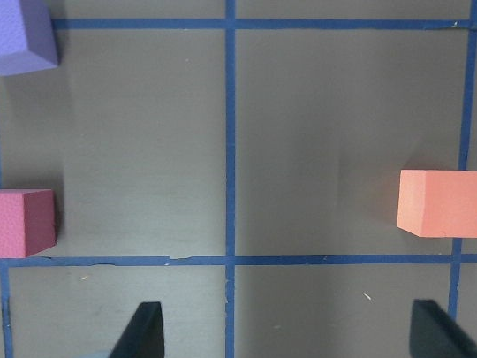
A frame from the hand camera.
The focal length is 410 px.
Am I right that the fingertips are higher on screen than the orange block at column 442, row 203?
no

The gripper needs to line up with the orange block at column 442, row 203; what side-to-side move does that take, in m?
right by 0.151 m

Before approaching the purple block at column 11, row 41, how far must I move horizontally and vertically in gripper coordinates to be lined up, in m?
left by 0.222 m, up by 0.138 m

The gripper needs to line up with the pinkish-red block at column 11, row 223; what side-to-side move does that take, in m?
left by 0.235 m

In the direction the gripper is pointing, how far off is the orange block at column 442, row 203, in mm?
222 mm

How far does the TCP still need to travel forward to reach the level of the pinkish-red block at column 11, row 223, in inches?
8.0 in

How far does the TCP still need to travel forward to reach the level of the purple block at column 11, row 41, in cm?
21.4 cm

